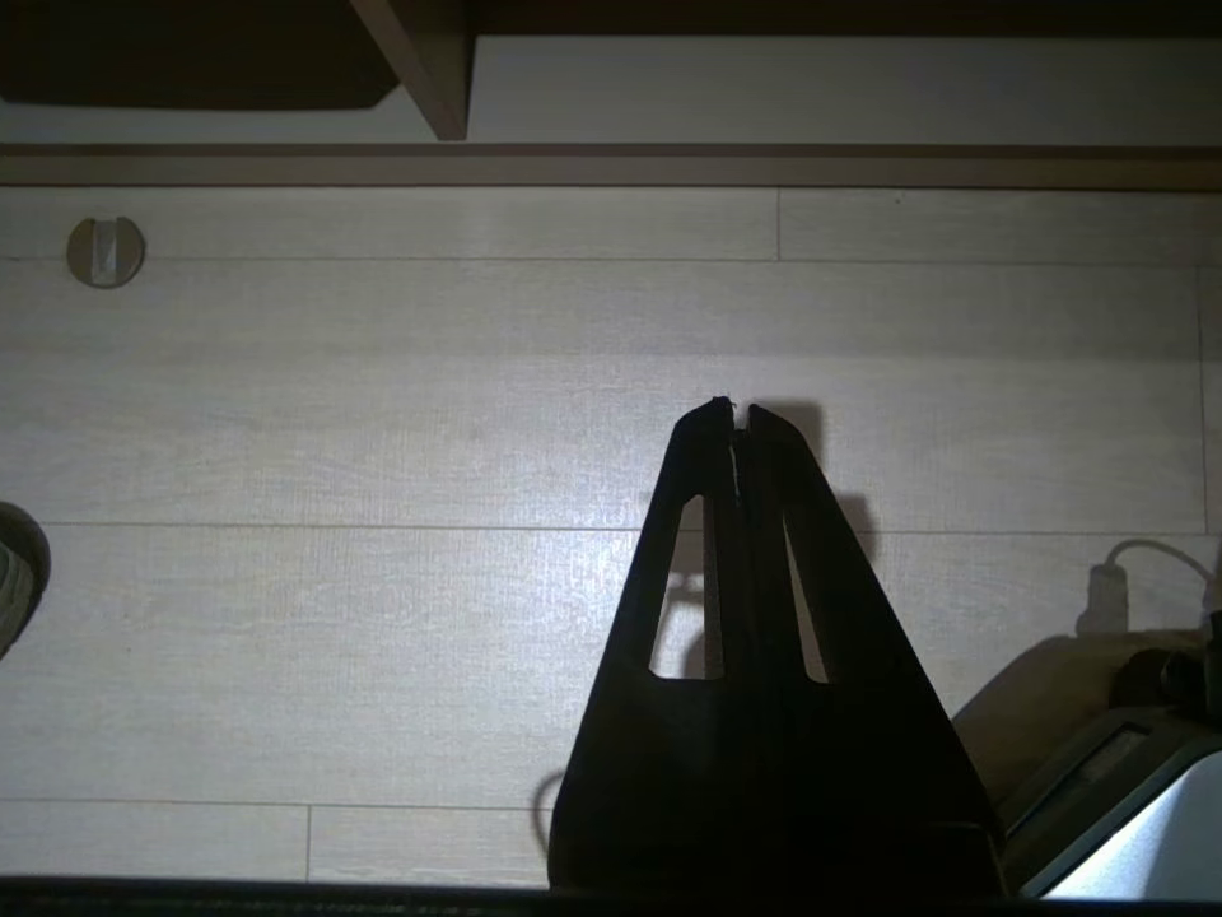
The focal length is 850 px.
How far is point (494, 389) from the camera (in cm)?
60.6
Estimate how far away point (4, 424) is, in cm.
60.4
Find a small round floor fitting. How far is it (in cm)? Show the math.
Position in the image: (106, 252)
Edge pixels: (65, 252), (147, 252)
Span in the image = 147 − 65 = 82 px
Actual span ≈ 5.9 cm
Depth = focal length × actual span / span in the image = 850 × 5.9 / 82 = 61.2 cm
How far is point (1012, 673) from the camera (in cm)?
59.8
